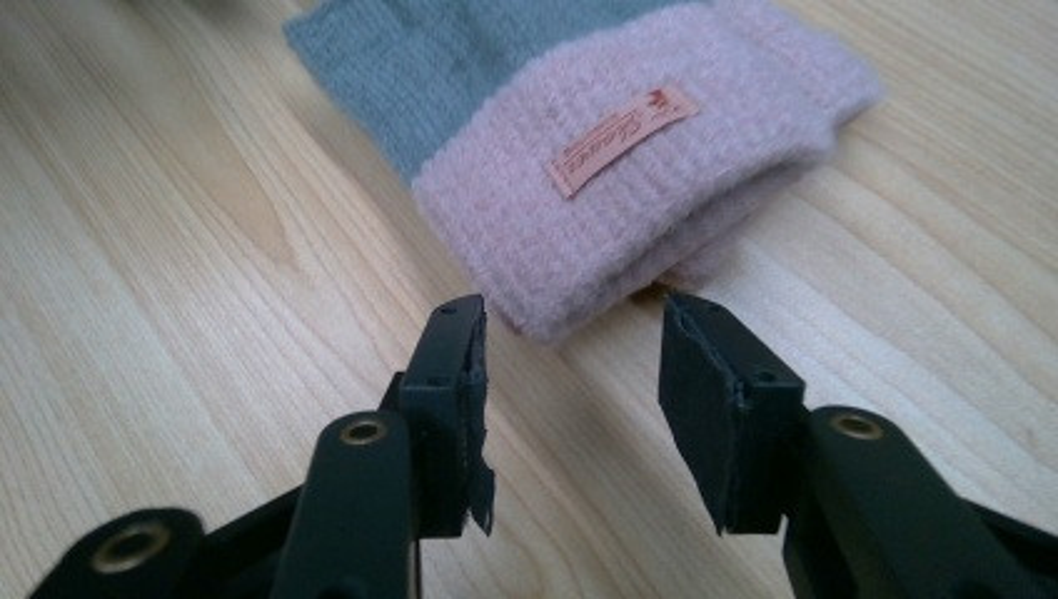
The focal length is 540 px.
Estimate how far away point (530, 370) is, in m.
0.13
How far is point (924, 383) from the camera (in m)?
0.13
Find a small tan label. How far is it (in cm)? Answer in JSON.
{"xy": [662, 106], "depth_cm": 11.4}
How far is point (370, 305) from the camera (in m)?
0.14
